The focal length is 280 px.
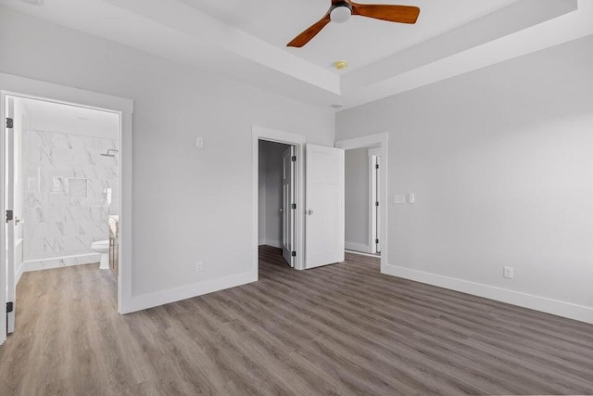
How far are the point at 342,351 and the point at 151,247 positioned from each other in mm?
2216

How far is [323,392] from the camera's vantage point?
1725 millimetres

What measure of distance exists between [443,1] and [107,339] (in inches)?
165

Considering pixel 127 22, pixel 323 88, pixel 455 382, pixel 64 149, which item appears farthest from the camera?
pixel 64 149

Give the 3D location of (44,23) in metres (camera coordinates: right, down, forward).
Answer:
(-2.20, -1.52, 2.49)

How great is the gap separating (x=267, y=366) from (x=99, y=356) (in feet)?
4.16

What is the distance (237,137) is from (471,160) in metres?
2.99

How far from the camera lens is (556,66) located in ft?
9.59

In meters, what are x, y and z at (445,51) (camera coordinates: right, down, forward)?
(1.64, -1.62, 3.14)

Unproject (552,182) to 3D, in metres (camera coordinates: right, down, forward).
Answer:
(2.65, -0.16, 2.95)

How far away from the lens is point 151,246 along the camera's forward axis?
3080 millimetres

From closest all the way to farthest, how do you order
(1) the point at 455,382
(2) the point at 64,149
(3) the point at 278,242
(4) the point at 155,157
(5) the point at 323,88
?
1. (1) the point at 455,382
2. (4) the point at 155,157
3. (5) the point at 323,88
4. (2) the point at 64,149
5. (3) the point at 278,242

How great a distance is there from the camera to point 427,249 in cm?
391

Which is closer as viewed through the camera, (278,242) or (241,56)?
(241,56)

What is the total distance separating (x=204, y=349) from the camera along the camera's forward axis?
87.7 inches

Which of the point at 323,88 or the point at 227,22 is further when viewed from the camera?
the point at 323,88

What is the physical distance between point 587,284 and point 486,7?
282 centimetres

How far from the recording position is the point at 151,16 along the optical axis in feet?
8.18

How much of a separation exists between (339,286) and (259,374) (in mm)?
2051

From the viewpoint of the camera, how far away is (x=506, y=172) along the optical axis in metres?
3.24

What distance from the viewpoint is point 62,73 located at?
2566 mm

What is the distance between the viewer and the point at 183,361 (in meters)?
2.07
